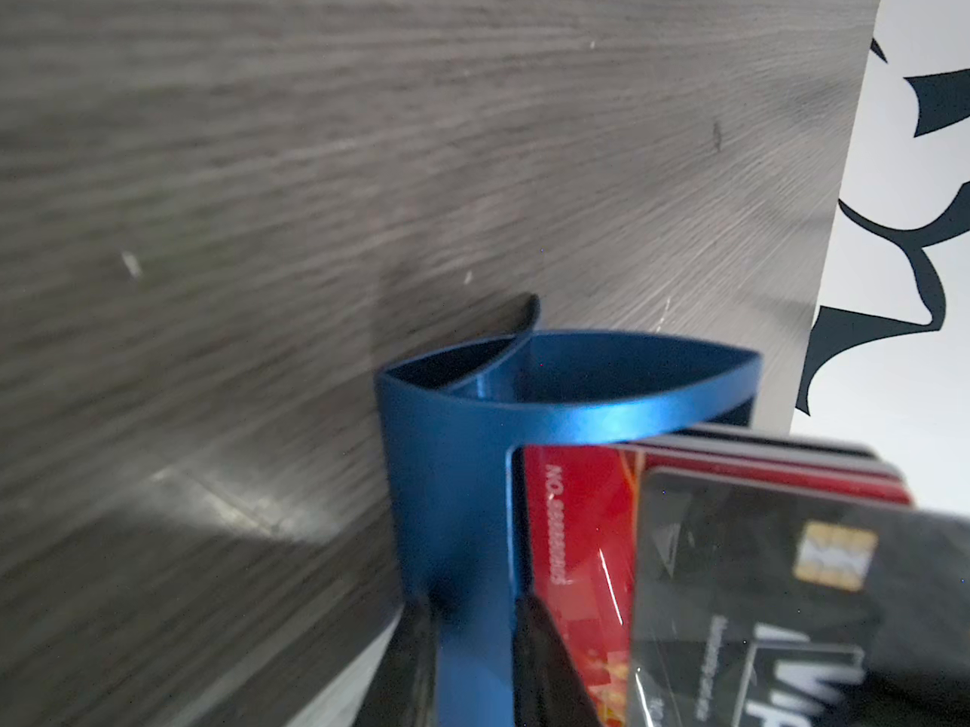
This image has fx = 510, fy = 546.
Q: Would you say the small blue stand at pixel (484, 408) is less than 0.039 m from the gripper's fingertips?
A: No
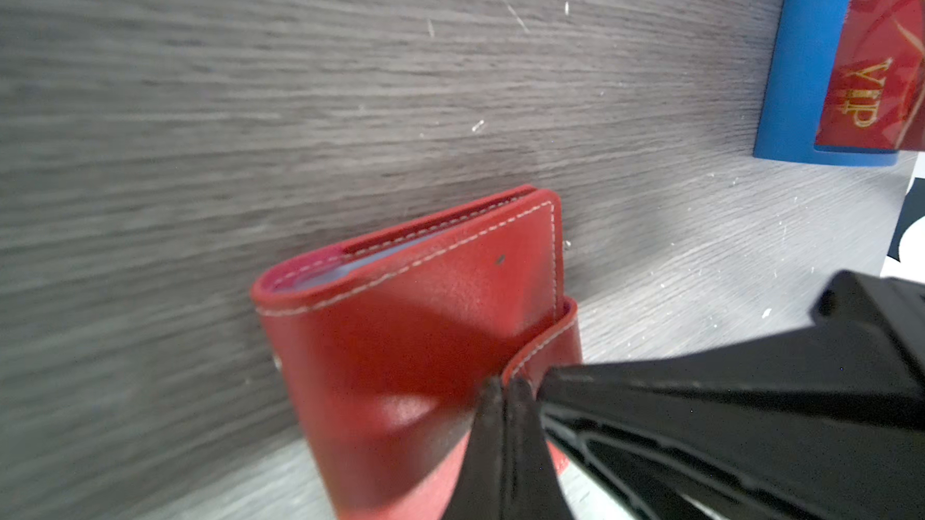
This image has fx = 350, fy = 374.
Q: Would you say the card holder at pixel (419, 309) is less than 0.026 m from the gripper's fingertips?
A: No
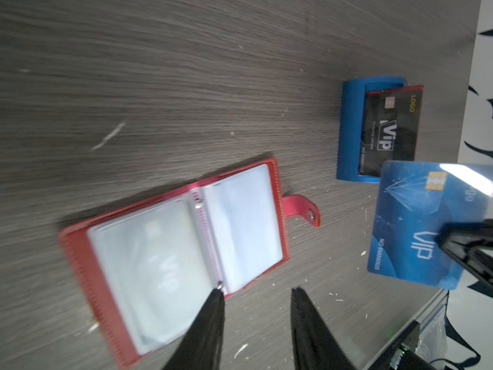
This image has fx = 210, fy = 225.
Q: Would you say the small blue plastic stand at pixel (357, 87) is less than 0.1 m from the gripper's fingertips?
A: No
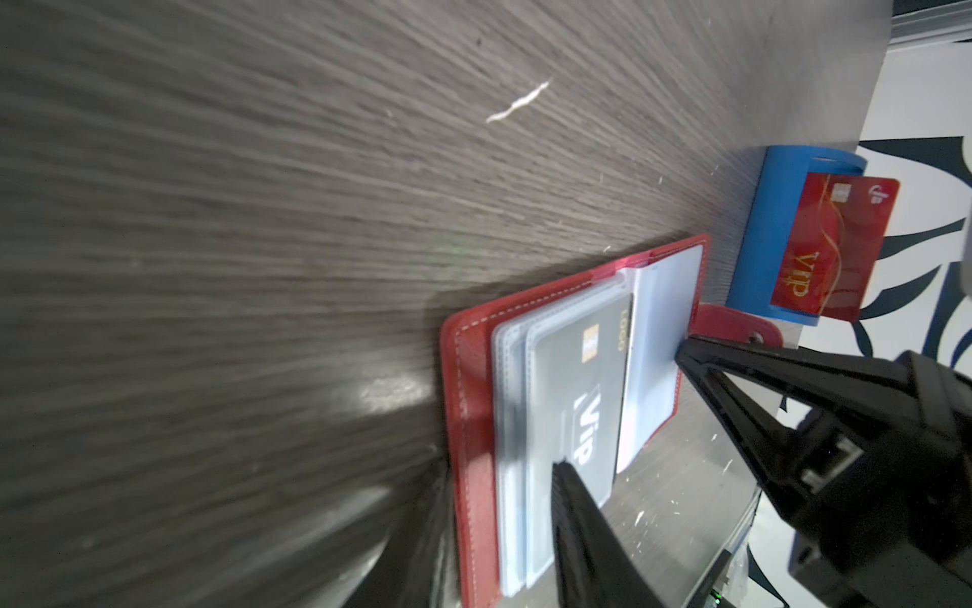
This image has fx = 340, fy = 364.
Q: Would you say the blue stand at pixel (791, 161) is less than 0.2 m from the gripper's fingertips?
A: No
